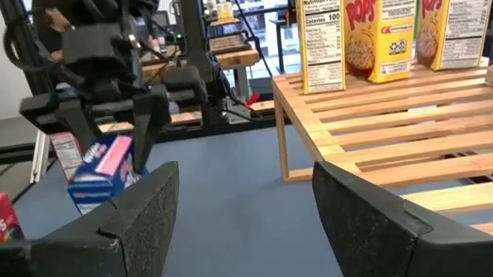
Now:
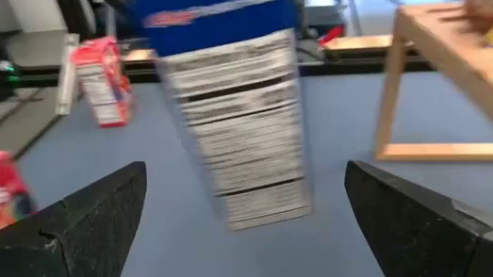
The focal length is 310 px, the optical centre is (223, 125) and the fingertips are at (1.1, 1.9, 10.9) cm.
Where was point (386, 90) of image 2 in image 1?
[279, 137]
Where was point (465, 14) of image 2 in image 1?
[301, 79]
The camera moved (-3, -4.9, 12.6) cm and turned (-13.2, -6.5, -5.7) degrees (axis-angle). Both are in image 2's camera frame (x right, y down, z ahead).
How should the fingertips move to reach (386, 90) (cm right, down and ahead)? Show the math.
Match in image 1: (279, 137)
Lens distortion: small
Without the rotation = (279, 137) rotated by (13.2, 6.5, 5.7) degrees = (320, 72)
Disparity in x = 320 − 386 = -66 px
Pixels from centre = 320 − 223 = 97 px
Depth = (focal length × move right − pixels from centre × move ahead) / disparity = (310 × (-3) − 97 × 12.6) / (-66) = (-930 − 1222.2) / (-66) = -2152.2 / (-66) = 32.6 cm
Right of the camera ≈ 17.4 cm
Down from the camera ≈ -3.7 cm
From the fingertips = (right, down, depth) − fingertips = (17.4, -3.7, 32.6) − (1.1, 1.9, 10.9) = (16.3, -5.6, 21.7) cm
Between the fingers? no
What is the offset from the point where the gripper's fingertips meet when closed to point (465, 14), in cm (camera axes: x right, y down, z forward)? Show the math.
Match in image 1: (301, 79)
Lens distortion: small
Without the rotation = (301, 79) rotated by (13.2, 6.5, 5.7) degrees = (354, 10)
Disparity in x = 354 − 465 = -111 px
Pixels from centre = 354 − 223 = 131 px
Depth = (focal length × move right − pixels from centre × move ahead) / disparity = (310 × (-3) − 131 × 12.6) / (-111) = (-930 − 1650.6) / (-111) = -2580.6 / (-111) = 23.2 cm
Right of the camera ≈ 18.4 cm
Down from the camera ≈ -8.5 cm
From the fingertips = (right, down, depth) − fingertips = (18.4, -8.5, 23.2) − (1.1, 1.9, 10.9) = (17.3, -10.4, 12.3) cm
Between the fingers? no
